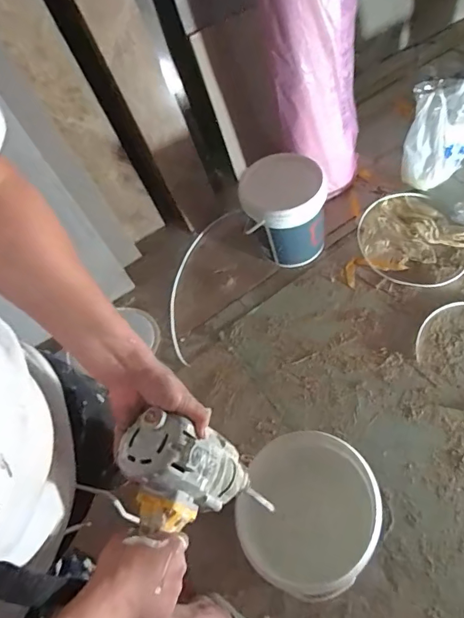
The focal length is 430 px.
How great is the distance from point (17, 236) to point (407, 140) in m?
1.726

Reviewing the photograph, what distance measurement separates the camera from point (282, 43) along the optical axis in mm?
1330

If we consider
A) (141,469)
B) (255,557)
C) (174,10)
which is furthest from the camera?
(174,10)

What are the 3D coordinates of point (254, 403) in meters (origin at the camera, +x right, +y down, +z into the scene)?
(0.088, 0.299, 1.411)

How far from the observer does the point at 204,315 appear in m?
1.651

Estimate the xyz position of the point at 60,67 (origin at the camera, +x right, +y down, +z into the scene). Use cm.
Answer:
(-51.9, -76.5, 139.7)

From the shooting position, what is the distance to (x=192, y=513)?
1.846 feet

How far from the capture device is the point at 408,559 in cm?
108.8

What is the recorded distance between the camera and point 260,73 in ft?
4.953

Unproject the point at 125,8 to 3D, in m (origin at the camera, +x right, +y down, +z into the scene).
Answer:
(-0.312, -0.922, 1.313)

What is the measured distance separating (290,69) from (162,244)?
877 millimetres

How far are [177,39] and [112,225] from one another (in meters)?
0.729

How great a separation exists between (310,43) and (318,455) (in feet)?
3.882

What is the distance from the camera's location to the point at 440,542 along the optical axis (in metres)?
1.084

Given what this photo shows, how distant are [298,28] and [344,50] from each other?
183 mm

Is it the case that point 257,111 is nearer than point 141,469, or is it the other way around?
point 141,469

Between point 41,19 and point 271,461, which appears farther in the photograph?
point 41,19

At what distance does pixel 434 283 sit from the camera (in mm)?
1473

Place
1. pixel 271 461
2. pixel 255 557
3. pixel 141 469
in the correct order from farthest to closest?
pixel 271 461 > pixel 255 557 > pixel 141 469

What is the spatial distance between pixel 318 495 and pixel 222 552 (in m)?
0.390

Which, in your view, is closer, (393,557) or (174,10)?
(393,557)

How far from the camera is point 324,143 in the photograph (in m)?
1.544

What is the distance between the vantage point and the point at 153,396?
51.7 centimetres
